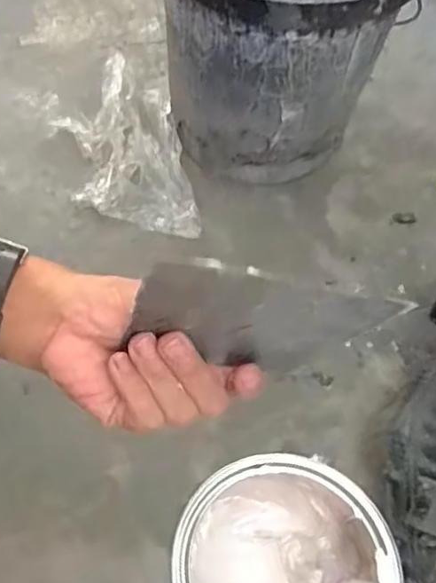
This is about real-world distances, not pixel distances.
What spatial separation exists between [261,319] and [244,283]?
42mm

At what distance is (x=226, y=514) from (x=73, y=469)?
0.23 meters

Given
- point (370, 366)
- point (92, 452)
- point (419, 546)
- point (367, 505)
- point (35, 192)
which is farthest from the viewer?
point (35, 192)

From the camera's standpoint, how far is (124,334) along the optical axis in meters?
0.31

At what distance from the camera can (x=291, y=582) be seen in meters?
0.47

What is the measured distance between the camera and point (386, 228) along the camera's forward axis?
2.794 ft

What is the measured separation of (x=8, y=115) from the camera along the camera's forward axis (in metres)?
0.89

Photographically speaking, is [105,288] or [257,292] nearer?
[257,292]

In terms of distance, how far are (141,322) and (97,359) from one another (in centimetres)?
3.5

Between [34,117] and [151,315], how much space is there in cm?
70.4

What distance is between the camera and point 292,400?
2.303 feet

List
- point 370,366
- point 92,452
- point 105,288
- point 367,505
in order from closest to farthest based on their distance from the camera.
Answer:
point 105,288, point 367,505, point 92,452, point 370,366

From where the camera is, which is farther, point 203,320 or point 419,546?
point 419,546

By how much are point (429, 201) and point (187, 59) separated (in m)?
0.39

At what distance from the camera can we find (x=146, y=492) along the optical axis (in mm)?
630

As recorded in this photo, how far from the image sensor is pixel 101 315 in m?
0.31

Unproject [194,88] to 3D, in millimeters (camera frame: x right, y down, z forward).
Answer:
(-32, -256, 770)

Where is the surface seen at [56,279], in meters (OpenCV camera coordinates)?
(-0.090, -0.007, 0.322)

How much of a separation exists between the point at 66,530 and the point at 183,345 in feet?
1.31

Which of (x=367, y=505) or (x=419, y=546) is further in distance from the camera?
(x=419, y=546)

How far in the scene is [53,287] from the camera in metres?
0.32

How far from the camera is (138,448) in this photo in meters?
0.66

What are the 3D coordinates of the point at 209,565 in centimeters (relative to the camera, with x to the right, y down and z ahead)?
(-0.7, 21.8, 46.3)
